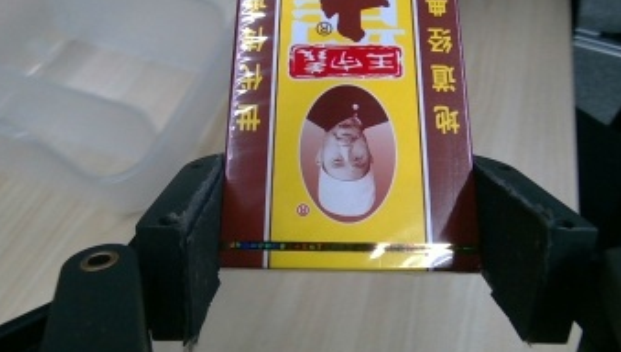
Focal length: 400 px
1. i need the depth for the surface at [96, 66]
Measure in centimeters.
26.7 cm.
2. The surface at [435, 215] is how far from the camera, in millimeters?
I'd estimate 90 mm.
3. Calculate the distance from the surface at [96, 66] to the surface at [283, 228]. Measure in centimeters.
About 24.3 cm, straight-line.
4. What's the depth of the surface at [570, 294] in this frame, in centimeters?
6.9 cm.
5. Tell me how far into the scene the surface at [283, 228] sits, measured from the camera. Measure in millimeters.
It's 89 mm away.
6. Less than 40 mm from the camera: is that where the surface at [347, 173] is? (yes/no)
no
